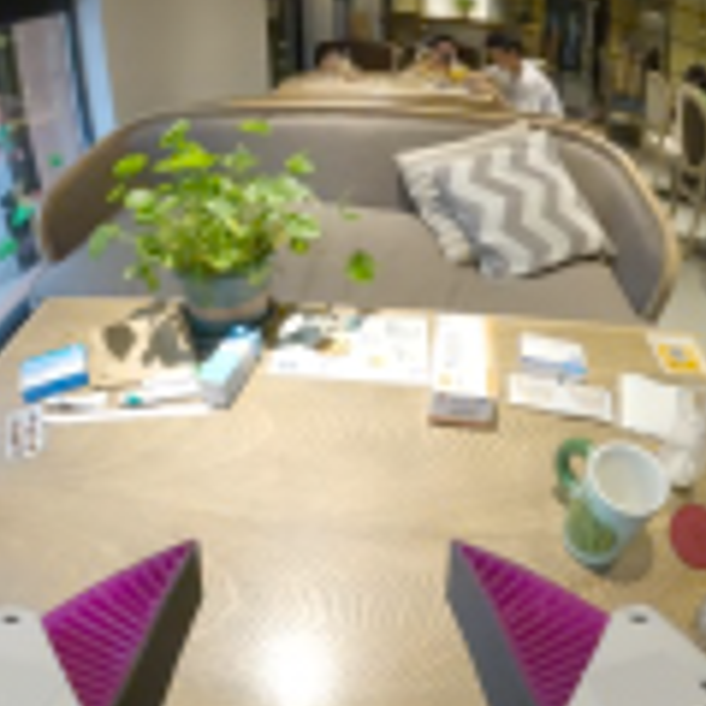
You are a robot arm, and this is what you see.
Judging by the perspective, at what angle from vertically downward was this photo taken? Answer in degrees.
around 51 degrees
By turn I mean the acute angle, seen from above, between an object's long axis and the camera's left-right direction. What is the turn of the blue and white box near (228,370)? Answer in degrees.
around 74 degrees
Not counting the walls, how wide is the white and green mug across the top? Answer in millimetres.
around 78 millimetres
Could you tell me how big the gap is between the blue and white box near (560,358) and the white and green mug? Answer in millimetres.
around 210 millimetres
